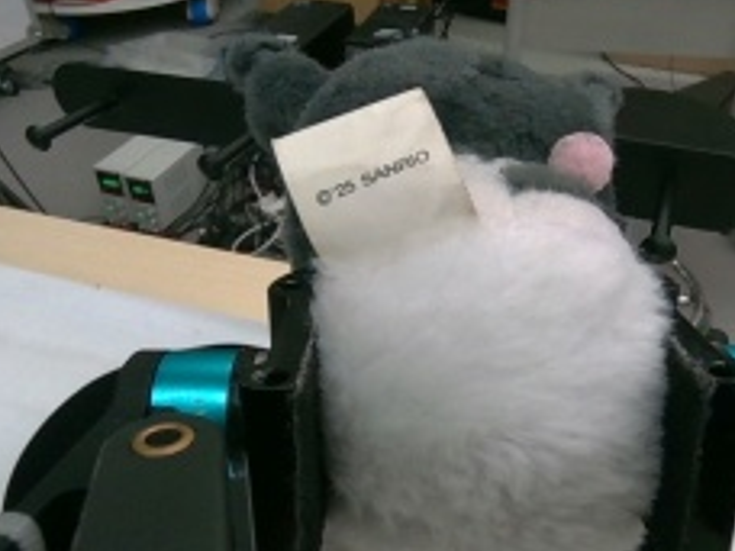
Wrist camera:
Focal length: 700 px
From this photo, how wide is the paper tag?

2.1 cm

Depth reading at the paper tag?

9.0 cm

